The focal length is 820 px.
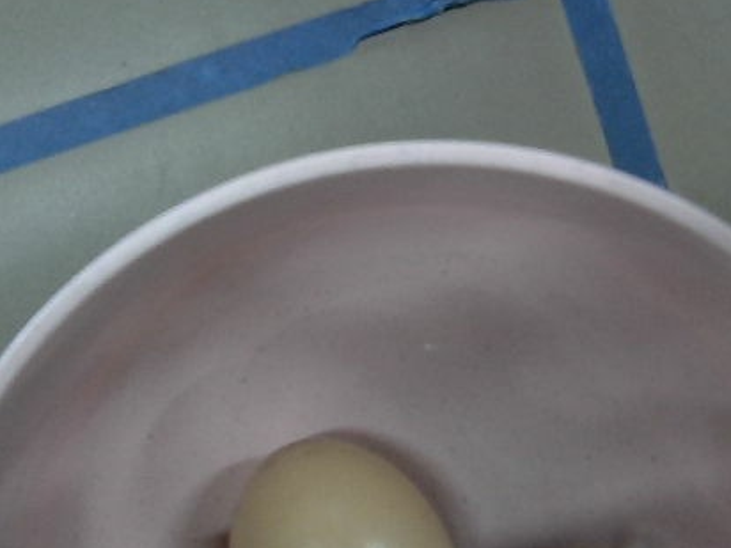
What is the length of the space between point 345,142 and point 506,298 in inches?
1.97

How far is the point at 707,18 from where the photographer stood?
179 millimetres

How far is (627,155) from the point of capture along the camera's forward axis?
0.589 ft

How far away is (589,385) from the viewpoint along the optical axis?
0.540 ft

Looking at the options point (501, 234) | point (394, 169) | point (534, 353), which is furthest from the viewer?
point (534, 353)

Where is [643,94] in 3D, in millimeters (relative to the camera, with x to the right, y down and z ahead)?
(60, -39, 179)

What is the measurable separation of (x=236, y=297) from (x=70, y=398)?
34 mm

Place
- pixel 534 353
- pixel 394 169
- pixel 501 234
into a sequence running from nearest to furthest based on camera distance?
pixel 394 169 < pixel 501 234 < pixel 534 353

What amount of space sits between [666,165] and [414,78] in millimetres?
58

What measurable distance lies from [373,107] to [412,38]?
0.017 meters

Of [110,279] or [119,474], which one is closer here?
[110,279]

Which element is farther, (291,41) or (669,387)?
(291,41)

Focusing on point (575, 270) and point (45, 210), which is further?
point (45, 210)

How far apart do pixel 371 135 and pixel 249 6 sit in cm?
3.8

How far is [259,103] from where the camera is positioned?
17.8cm

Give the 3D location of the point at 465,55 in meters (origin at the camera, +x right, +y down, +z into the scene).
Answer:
(0.021, -0.047, 0.178)

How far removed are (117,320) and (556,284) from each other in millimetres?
77

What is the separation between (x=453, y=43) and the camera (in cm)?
17.8

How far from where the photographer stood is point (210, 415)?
0.168 meters

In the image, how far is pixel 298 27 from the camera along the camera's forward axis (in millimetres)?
177

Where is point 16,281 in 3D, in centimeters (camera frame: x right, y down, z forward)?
(-7.6, 0.2, 17.8)

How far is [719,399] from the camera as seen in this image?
14.1 cm

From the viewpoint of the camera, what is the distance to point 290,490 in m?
0.151
